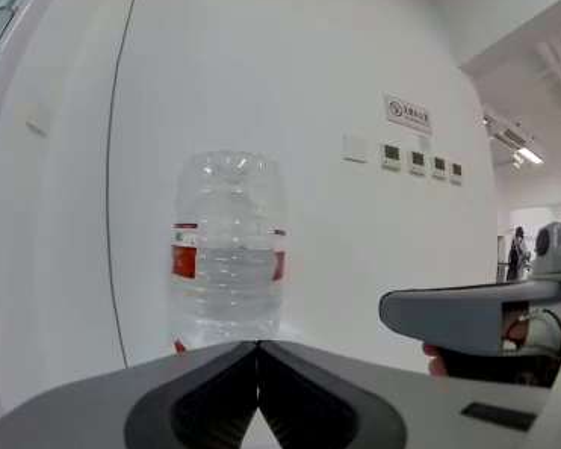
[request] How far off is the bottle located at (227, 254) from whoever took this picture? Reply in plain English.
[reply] From the viewpoint of this photo, the bottle located at (227, 254) is 0.397 m away.
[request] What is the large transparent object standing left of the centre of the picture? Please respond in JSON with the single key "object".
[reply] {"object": "large plastic water bottle"}
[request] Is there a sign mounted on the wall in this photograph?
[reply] Yes, a sign is mounted on the wall.
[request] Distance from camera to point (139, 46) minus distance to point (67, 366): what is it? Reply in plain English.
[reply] The extra depth of point (139, 46) over point (67, 366) is 0.120 m.
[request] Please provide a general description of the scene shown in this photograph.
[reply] The photograph shows an indoor space with plain white walls, where a large, partly filled clear plastic container with red-and-white labelling stands behind dark gripper fingers. A sign and a row of small control panels are mounted on the wall, and a grey mechanical device extends in from the right. Part of another area with a lit ceiling is visible at the far right.
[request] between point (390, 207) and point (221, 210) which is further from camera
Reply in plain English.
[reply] Between point (390, 207) and point (221, 210), the greater distance from the camera belongs to point (390, 207).
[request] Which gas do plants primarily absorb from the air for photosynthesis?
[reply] Plants primarily absorb carbon dioxide from the air for photosynthesis.
